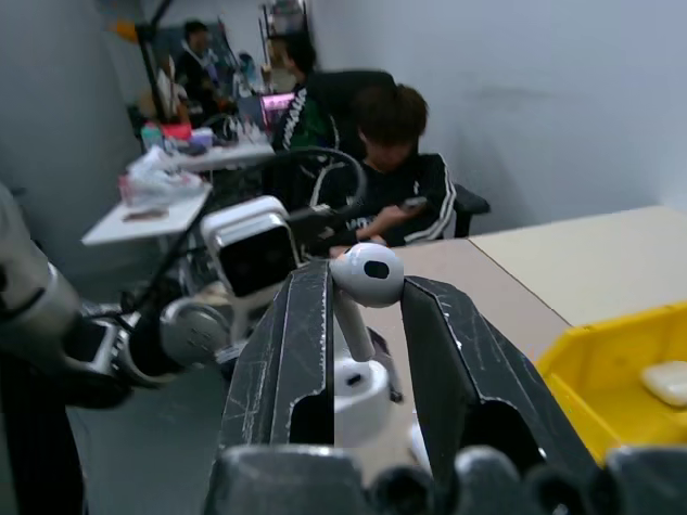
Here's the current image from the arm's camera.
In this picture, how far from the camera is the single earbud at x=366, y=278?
3.9 inches
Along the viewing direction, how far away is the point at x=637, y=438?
13.7 inches
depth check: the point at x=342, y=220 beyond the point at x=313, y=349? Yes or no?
Yes
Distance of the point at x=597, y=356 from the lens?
14.8 inches
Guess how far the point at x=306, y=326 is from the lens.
2.8 inches
